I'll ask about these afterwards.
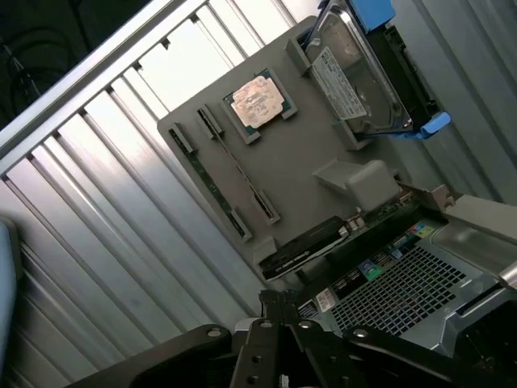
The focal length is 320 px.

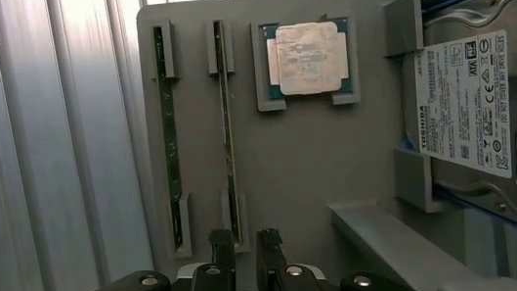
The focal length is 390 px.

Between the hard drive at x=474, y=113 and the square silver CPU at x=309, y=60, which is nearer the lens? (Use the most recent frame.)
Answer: The hard drive
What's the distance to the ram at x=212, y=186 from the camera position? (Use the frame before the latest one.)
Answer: 34.1 centimetres
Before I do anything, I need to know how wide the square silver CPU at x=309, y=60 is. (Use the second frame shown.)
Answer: 4.2 centimetres
